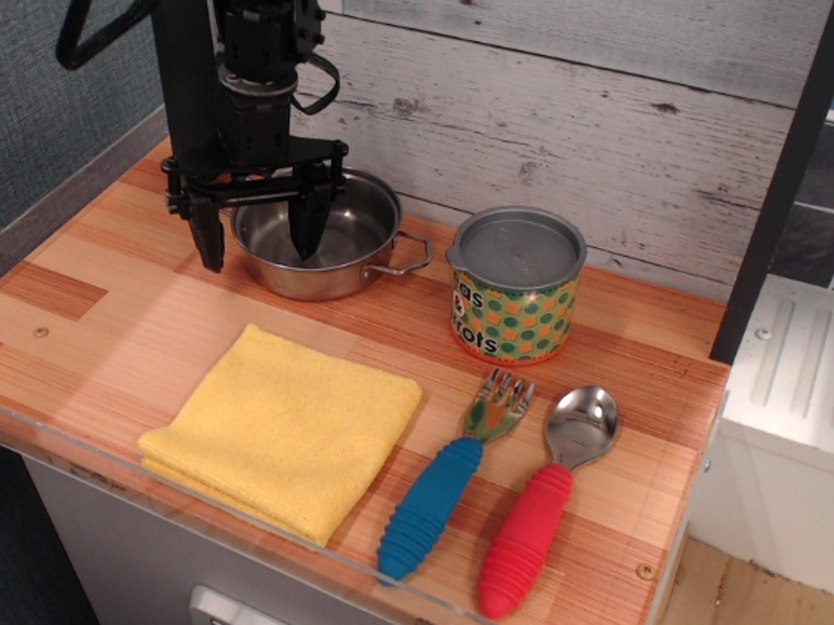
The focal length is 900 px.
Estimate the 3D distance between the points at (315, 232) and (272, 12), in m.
0.128
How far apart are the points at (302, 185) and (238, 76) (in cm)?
7.5
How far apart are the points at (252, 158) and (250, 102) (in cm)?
3.2
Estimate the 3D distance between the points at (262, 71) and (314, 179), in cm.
7.4
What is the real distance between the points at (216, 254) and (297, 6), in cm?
14.5
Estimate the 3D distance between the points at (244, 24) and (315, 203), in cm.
10.7
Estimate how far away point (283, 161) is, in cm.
47.8
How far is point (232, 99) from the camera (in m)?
0.454
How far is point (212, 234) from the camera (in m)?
0.489
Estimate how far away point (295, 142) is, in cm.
49.5
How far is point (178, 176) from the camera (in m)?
0.472
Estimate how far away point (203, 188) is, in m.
0.477
